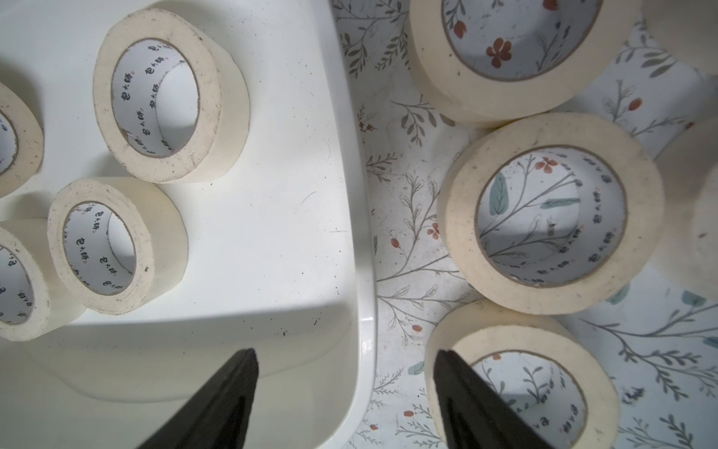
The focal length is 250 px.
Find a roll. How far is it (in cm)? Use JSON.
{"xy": [170, 95], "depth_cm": 23.1}
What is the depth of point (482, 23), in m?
0.175
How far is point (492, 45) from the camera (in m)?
0.176
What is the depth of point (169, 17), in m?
0.181
